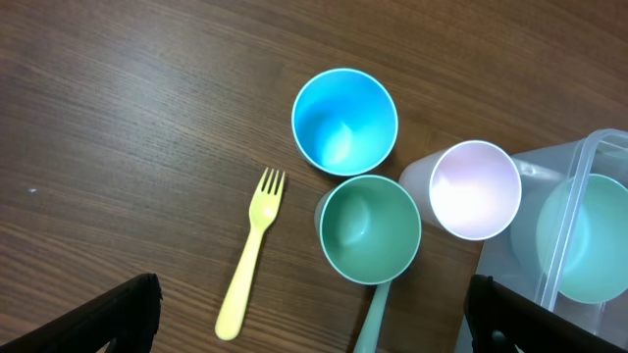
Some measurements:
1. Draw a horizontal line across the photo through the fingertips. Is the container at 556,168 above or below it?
above
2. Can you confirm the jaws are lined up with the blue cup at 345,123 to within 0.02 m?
no
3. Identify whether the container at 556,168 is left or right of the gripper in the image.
right
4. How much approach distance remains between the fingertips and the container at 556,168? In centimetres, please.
around 16.8 cm
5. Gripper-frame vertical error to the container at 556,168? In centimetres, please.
3.6 cm down
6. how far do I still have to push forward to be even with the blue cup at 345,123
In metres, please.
around 0.226 m
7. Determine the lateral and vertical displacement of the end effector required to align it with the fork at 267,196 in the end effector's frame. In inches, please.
1.7 in left / 2.9 in down
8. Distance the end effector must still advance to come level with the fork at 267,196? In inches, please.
around 7.4 in
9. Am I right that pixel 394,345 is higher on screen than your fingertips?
no
